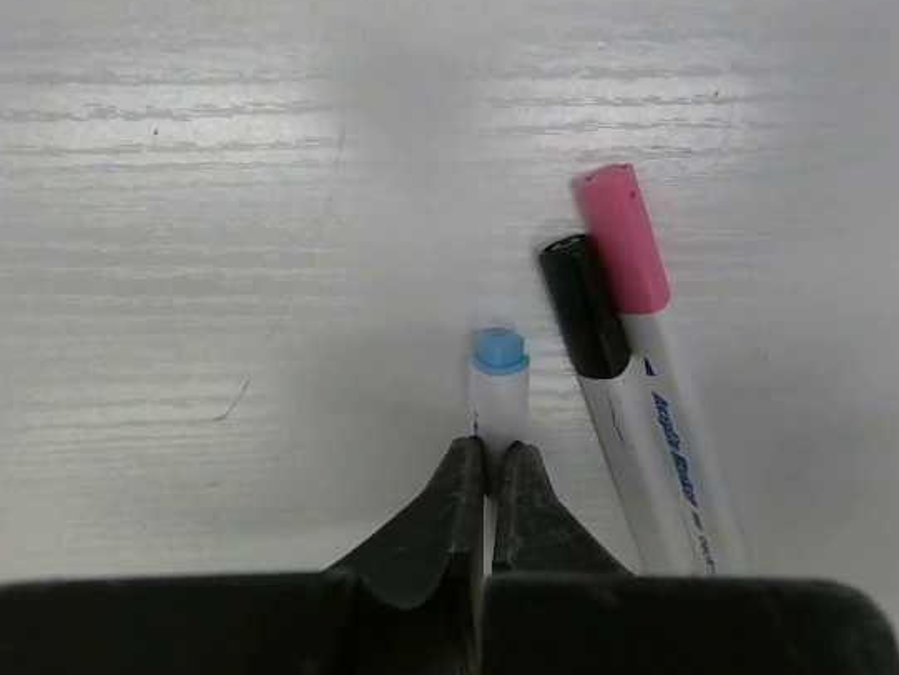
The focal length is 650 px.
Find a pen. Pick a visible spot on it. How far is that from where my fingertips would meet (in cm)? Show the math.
Where the fingertips would meet: pixel (497, 454), depth: about 14.9 cm
Pen: pixel (594, 336), depth: about 14.0 cm
Ahead = object depth - fingertip depth = 14.0 - 14.9 = -0.9 cm
Right of the fingertips: about 2.1 cm
Down from the fingertips: about -2.6 cm
Total distance = sqrt(ahead^2 + right^2 + down^2) = sqrt((-0.9)^2 + 2.1^2 + (-2.6)^2) = 3.5 cm
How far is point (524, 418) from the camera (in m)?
0.149
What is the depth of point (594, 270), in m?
0.136
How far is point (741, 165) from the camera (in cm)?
14.0
